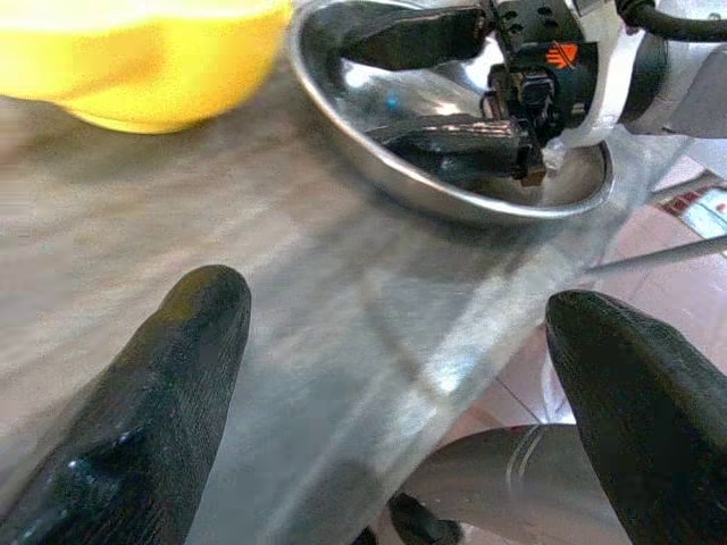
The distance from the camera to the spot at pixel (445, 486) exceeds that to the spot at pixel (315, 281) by 290 millimeters.
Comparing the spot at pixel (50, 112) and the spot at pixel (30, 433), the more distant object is the spot at pixel (50, 112).
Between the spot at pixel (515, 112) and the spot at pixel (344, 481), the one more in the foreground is the spot at pixel (344, 481).
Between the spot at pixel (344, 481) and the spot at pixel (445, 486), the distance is 365 millimeters.
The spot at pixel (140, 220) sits 142 millimeters from the camera.
